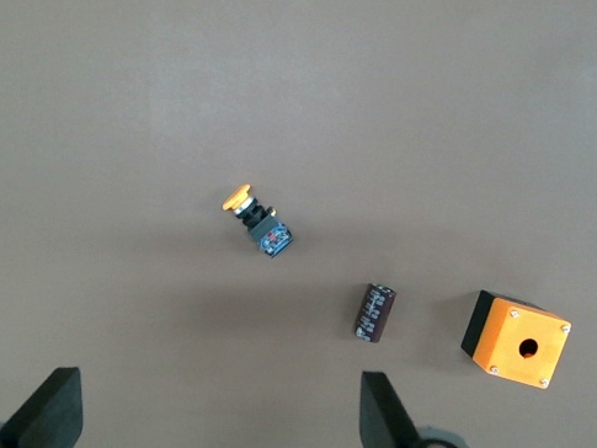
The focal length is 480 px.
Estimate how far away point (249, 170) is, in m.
0.53
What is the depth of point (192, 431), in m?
0.57
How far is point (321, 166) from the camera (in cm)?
53.3
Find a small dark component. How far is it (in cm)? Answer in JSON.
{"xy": [374, 314], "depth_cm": 53.1}
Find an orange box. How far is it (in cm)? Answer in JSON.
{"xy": [515, 340], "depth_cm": 49.9}
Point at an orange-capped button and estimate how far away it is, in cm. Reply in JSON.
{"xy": [256, 222], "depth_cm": 51.7}
